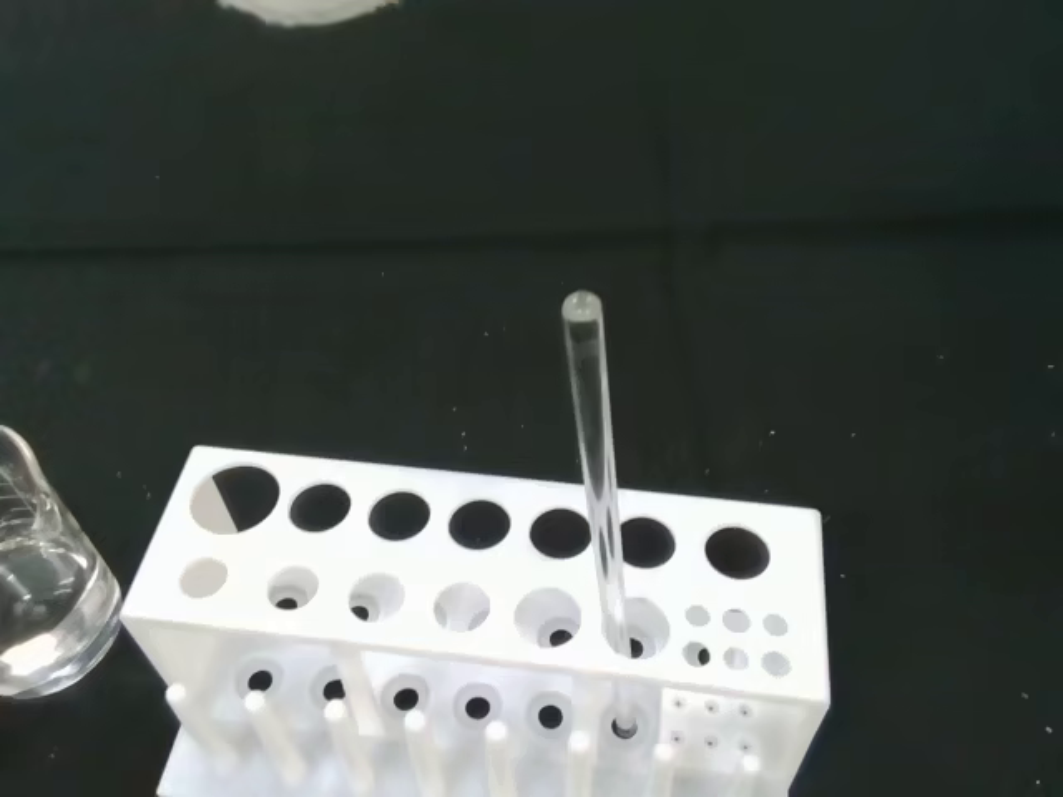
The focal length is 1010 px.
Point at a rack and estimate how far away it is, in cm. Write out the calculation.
Position in the image: (482, 615)
Edge pixels: (123, 621), (826, 621)
Apparent span = 826 - 123 = 703 px
Real span ≈ 22.6 cm
Depth = focal length * real span / apparent span = 1010 * 22.6 / 703 = 32.5 cm
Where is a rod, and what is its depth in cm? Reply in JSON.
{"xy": [597, 480], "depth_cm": 23.9}
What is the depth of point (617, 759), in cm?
37.8
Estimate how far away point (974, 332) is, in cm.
52.1
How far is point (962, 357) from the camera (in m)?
0.510
